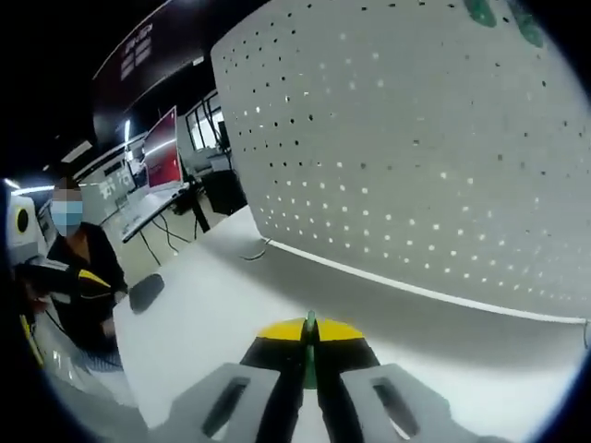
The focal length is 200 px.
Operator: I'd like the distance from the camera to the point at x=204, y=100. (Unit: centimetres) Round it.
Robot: Measured from the camera, the point at x=204, y=100 is 424 centimetres away.
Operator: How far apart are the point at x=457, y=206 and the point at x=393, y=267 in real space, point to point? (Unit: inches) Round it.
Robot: Between the point at x=457, y=206 and the point at x=393, y=267, the distance is 4 inches.
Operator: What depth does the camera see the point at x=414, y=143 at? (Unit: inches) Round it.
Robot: Measured from the camera, the point at x=414, y=143 is 5 inches away.
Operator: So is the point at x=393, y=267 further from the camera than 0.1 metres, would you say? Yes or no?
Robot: yes
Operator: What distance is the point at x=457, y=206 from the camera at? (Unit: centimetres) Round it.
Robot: The camera sees the point at x=457, y=206 at a depth of 14 centimetres.
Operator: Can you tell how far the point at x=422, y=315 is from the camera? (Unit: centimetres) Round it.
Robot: The range from the camera to the point at x=422, y=315 is 19 centimetres.
